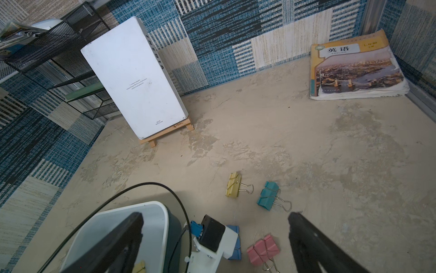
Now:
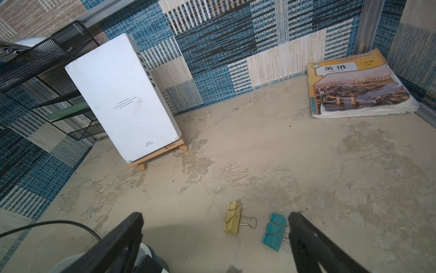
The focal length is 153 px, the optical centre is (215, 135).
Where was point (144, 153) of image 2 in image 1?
[155, 131]
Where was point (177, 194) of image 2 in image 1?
[185, 166]
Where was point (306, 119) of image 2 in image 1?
[305, 101]
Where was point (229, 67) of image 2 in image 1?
[233, 49]
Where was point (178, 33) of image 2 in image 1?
[184, 14]
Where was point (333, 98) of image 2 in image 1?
[331, 81]
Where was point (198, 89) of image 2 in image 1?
[203, 70]
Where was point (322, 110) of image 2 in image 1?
[320, 92]
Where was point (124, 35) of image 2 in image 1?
[133, 18]
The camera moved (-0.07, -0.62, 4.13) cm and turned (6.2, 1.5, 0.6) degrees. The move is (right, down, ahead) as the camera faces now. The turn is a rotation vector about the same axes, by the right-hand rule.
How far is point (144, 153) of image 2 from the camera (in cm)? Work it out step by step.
Match in image 1: (155, 131)
Lens distortion: small
With the camera's turn undone = (155, 131) rotated by (-6.2, -1.5, -0.6) degrees = (150, 148)
Shift in x = 150 - 144 = 6 px, too small to triangulate
Estimated depth ≈ 44.9 cm
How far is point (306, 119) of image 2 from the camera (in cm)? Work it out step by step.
Match in image 1: (305, 101)
Lens distortion: small
With the camera's turn undone = (305, 101) rotated by (-6.2, -1.5, -0.6) degrees = (298, 118)
Shift in x = 298 - 306 = -8 px, too small to triangulate
Estimated depth ≈ 41.1 cm
